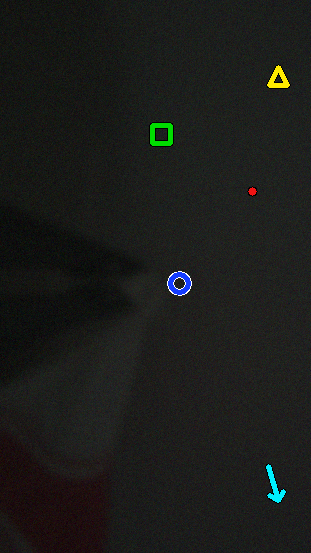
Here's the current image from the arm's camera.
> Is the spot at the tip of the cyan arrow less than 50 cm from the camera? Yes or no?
yes
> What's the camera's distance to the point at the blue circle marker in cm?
36.0
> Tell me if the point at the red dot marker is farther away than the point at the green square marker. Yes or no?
no
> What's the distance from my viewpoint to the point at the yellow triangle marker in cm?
30.4
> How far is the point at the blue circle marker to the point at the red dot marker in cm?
15.1
